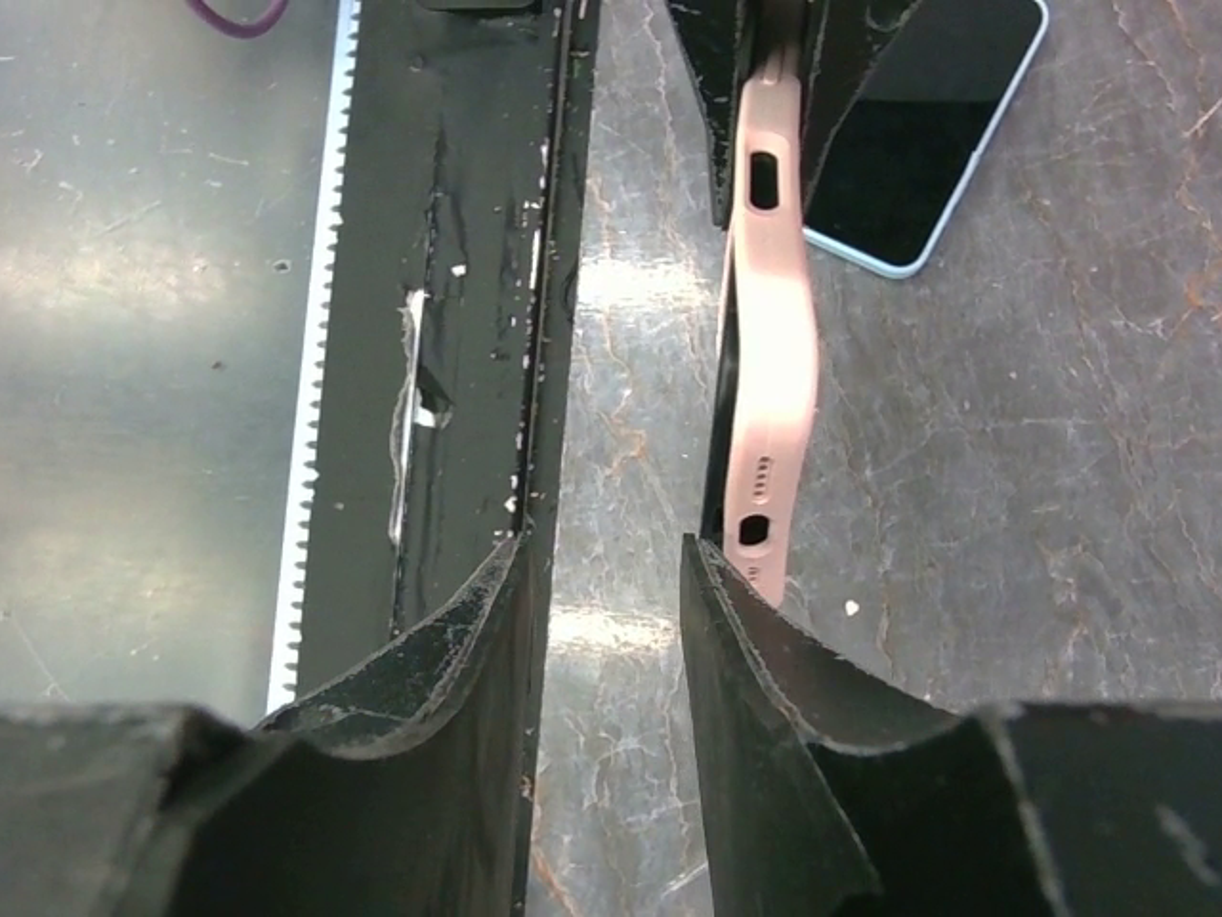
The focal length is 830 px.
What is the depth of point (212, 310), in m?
0.460
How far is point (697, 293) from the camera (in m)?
0.421
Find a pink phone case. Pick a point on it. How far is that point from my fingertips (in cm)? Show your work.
Where the fingertips would meet: pixel (607, 558), depth ~ 14.9 cm
Pink phone case: pixel (766, 262), depth ~ 13.6 cm
Ahead = object depth - fingertip depth = 13.6 - 14.9 = -1.3 cm
Right of the fingertips ~ 2.6 cm
Down from the fingertips ~ -5.0 cm
Straight-line distance = sqrt(ahead**2 + right**2 + down**2) = sqrt((-1.3)**2 + 2.6**2 + (-5.0)**2) = 5.8 cm
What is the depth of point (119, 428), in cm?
46.4
